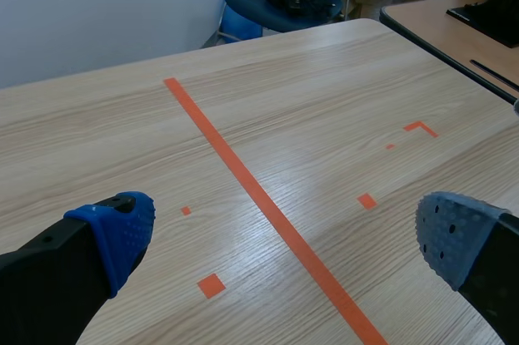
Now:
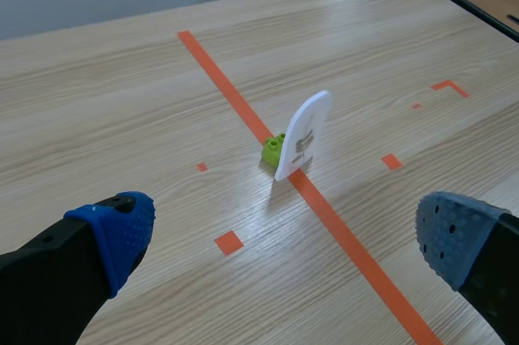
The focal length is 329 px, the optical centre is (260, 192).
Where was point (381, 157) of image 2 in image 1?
[358, 197]
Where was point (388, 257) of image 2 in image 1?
[365, 295]
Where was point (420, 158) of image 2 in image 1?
[394, 197]
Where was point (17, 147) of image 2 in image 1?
[5, 194]
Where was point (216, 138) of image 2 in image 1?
[199, 182]
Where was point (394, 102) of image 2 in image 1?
[369, 143]
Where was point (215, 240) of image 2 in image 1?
[198, 283]
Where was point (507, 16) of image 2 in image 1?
[470, 60]
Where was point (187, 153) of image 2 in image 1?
[171, 197]
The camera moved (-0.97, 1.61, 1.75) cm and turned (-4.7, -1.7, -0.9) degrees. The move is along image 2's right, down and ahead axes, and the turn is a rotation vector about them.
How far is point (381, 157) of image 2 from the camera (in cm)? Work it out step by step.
Same point in image 1: (358, 197)
Lens distortion: small
With the camera's turn undone = (358, 197) rotated by (4.7, 1.7, 0.9) degrees = (369, 172)
Disparity in y = 172 - 157 = 15 px
Pixels from centre = 172 - 192 = -20 px
Depth = (focal length × move down - pixels from centre × move ahead) / disparity = (329 × 1.61 - (-20) × 1.75) / 15 = (529.69 - (-35)) / 15 = 564.69 / 15 = 37.6 cm
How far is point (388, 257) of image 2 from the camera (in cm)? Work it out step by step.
Same point in image 1: (365, 295)
Lens distortion: small
With the camera's turn undone = (365, 295) rotated by (4.7, 1.7, 0.9) degrees = (372, 269)
Disparity in x = 372 - 388 = -16 px
Pixels from centre = 372 - 260 = 112 px
Depth = (focal length × move right - pixels from centre × move ahead) / disparity = (329 × (-0.97) - 112 × 1.75) / (-16) = (-319.13 - 196) / (-16) = -515.13 / (-16) = 32.2 cm
